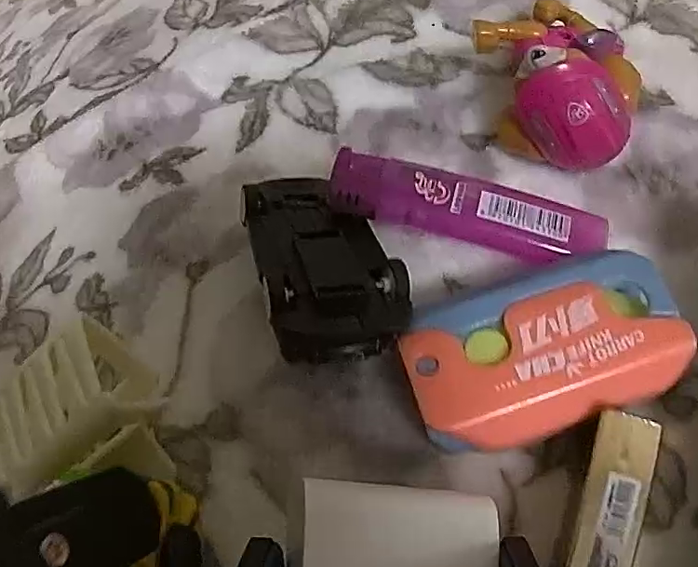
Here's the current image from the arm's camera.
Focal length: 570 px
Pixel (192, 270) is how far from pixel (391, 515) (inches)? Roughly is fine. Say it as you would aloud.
four inches
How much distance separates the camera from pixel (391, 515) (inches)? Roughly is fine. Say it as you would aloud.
four inches
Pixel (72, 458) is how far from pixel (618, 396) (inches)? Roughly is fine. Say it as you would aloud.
five inches
